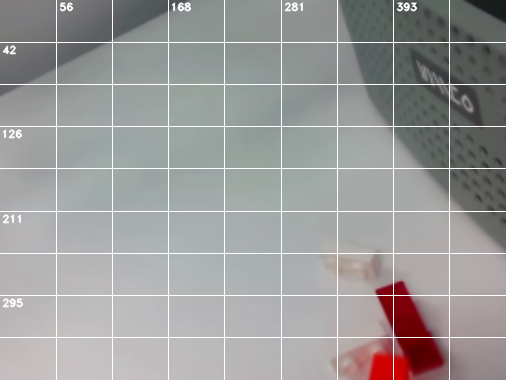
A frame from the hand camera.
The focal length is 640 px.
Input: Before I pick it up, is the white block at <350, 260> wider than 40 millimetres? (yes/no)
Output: no
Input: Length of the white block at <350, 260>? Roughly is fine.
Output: 34 millimetres
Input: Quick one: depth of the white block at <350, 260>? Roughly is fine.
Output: 363 millimetres
